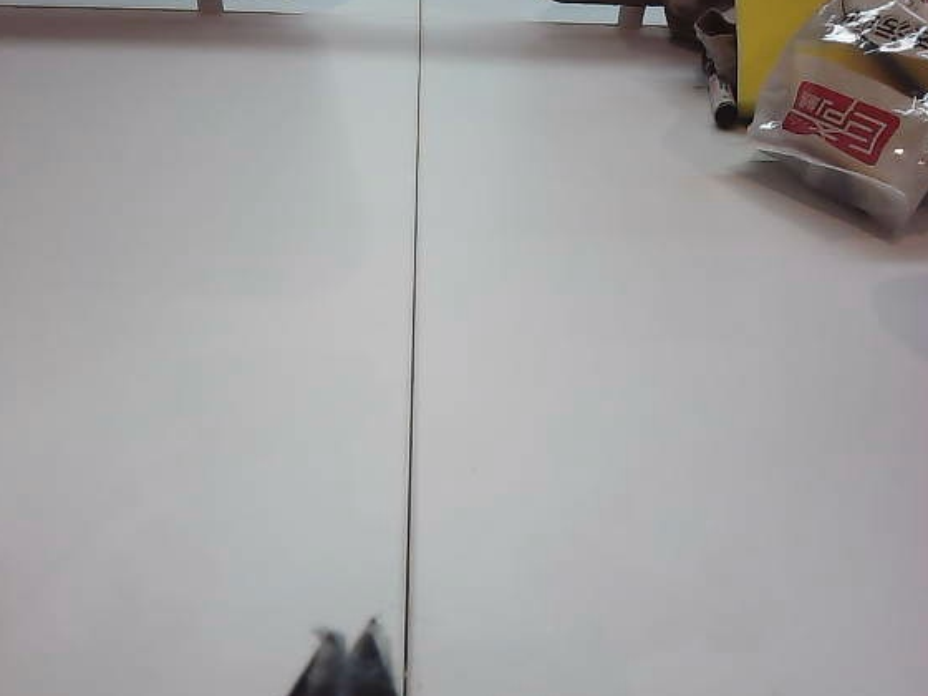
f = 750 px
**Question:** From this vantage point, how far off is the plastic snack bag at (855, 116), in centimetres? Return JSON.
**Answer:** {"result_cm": 41.6}

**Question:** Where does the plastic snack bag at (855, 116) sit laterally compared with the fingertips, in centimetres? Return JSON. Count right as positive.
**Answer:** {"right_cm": 23.9}

